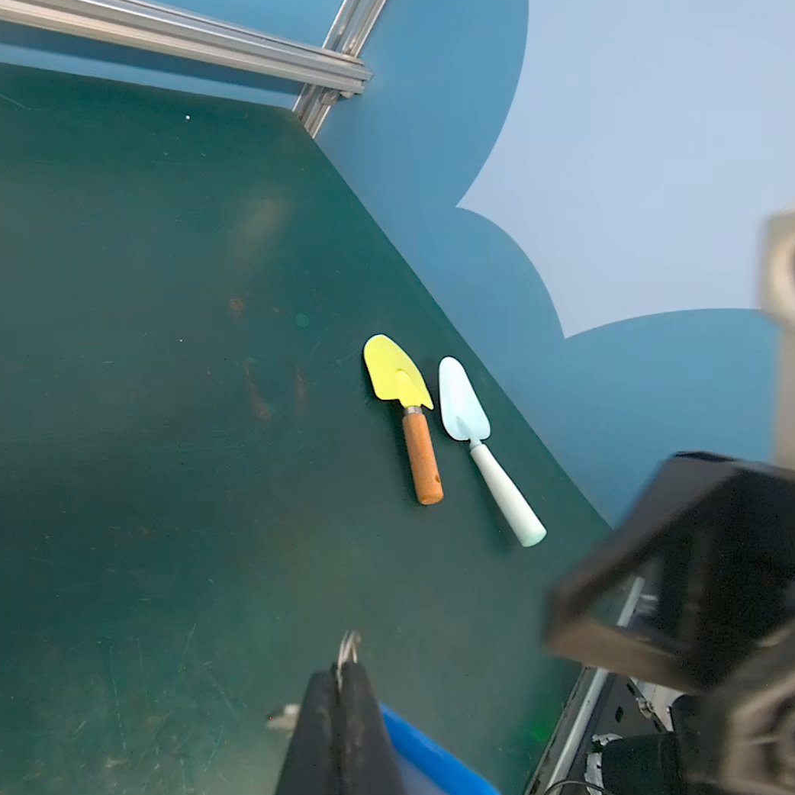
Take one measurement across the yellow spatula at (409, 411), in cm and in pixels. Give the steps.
Real size ≈ 17.1 cm
Opposite edges: (378, 335), (443, 493)
Apparent size = sqrt((443 - 378)^2 + (493 - 335)^2) = 171 px
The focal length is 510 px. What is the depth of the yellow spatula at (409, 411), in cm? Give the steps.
Depth = focal length * real size / apparent size = 510 * 17.1 / 171 = 51.0 cm
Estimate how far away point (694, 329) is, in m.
0.539
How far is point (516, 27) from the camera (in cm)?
56.6
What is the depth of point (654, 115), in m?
0.513
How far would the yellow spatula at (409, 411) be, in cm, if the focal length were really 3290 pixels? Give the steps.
Depth = focal length * real size / apparent size = 3290 * 17.1 / 171 = 329.0 cm
